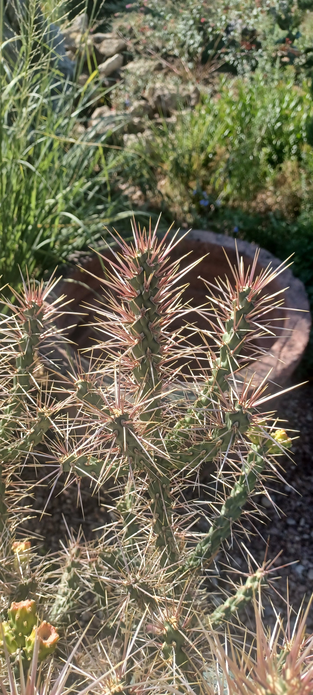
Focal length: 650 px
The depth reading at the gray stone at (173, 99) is 2.95 metres.
